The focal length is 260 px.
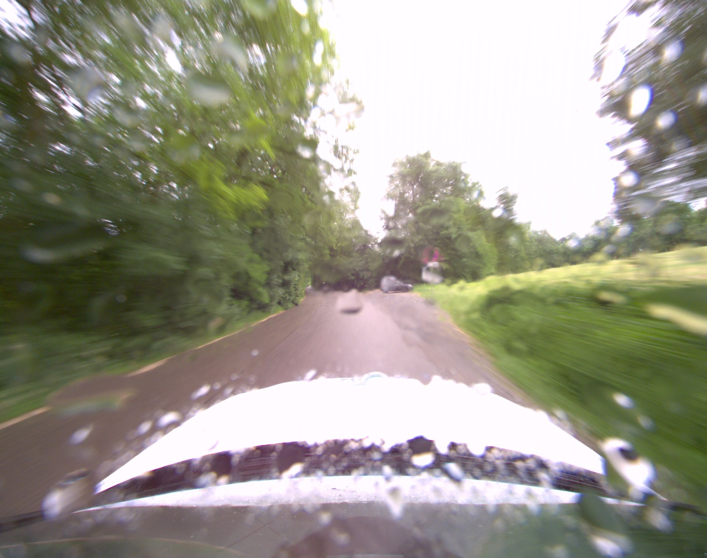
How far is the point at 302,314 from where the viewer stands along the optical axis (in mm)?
13689

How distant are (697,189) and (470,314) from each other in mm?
5631

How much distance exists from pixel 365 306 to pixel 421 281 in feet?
77.4

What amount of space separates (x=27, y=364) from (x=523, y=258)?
296 ft

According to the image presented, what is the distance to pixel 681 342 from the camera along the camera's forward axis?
3.62 m

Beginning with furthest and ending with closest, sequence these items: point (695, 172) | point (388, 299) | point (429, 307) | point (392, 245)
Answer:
1. point (392, 245)
2. point (388, 299)
3. point (429, 307)
4. point (695, 172)

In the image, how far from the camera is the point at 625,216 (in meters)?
7.30

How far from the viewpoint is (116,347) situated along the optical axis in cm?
531

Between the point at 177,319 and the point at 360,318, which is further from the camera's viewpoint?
the point at 360,318

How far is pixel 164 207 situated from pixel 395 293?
2390cm

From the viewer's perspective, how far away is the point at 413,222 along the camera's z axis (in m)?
35.5

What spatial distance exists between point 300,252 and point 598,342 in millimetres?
18493

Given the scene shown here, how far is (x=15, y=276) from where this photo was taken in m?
4.39

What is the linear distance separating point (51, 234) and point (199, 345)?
4.10 meters

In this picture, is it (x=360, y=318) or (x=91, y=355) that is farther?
(x=360, y=318)

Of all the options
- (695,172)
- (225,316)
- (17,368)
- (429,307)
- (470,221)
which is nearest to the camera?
(17,368)

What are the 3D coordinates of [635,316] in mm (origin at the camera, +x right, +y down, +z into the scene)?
(5765, 795, 5494)

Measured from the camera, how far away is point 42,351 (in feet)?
15.0

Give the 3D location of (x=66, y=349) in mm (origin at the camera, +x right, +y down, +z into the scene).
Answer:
(-5139, 1249, 4652)

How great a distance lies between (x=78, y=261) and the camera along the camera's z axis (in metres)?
5.79

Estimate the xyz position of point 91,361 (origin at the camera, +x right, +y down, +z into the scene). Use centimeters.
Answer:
(-497, 154, 492)

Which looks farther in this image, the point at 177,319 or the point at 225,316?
the point at 225,316

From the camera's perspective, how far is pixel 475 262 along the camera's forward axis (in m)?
35.7
